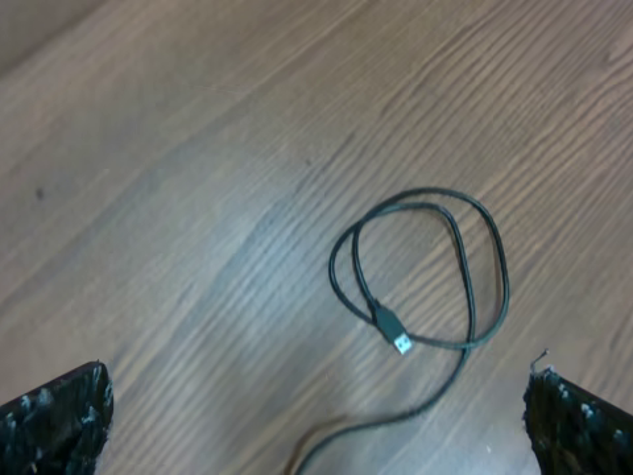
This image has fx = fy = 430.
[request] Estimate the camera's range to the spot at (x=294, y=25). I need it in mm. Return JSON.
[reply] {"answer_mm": 409}
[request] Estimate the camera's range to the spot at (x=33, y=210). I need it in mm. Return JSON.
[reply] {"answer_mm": 356}
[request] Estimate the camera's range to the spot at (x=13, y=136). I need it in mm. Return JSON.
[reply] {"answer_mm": 369}
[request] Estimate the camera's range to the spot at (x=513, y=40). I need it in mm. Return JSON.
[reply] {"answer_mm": 420}
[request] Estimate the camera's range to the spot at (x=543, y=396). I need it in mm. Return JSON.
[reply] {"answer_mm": 88}
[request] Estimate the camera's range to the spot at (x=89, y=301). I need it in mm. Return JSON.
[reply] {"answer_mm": 342}
